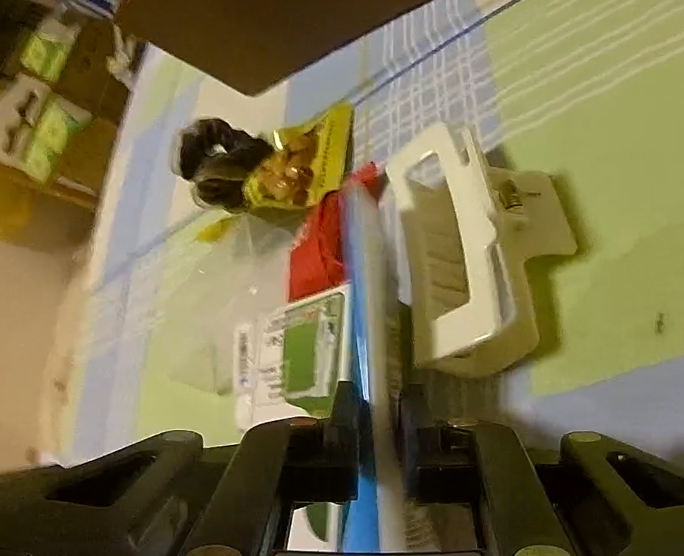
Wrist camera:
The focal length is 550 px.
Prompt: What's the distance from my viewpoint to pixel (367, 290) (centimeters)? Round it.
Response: 14 centimeters

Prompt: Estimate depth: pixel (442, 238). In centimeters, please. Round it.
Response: 18 centimeters

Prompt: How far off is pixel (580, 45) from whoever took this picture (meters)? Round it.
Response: 0.19 meters

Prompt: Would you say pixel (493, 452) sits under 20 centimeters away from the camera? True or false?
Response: true

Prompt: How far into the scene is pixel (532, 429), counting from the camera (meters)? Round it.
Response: 0.16 meters

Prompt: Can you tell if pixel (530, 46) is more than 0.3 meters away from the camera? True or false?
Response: false

